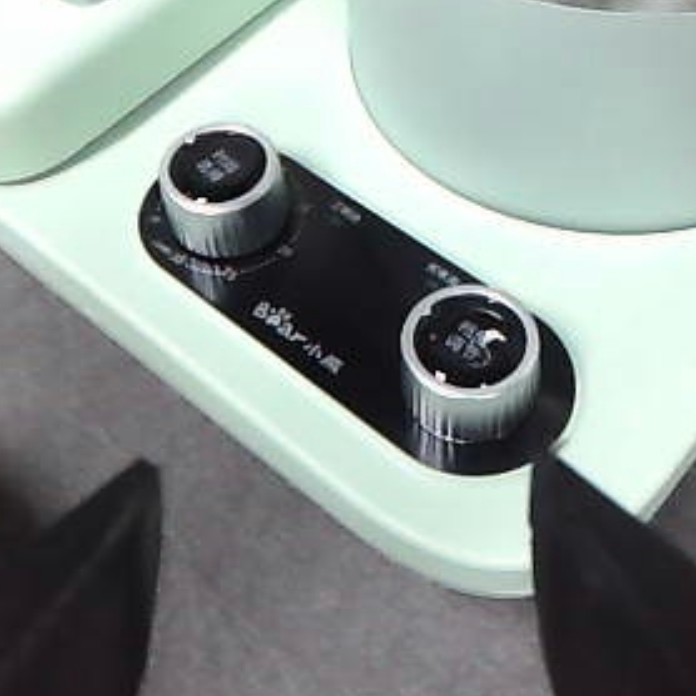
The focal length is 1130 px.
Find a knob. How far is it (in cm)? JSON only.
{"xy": [466, 341], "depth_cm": 26.7}
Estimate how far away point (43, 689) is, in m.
0.09
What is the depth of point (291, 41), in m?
0.36
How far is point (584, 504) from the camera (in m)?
0.11
